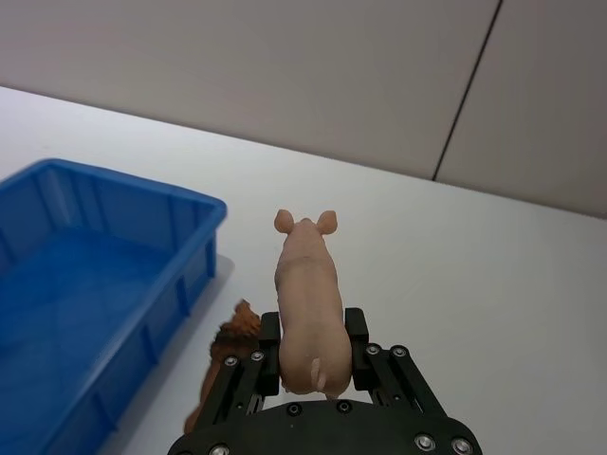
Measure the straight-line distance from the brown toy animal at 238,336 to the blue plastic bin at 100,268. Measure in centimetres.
17.7 centimetres.
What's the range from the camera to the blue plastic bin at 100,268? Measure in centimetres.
32.8 centimetres.
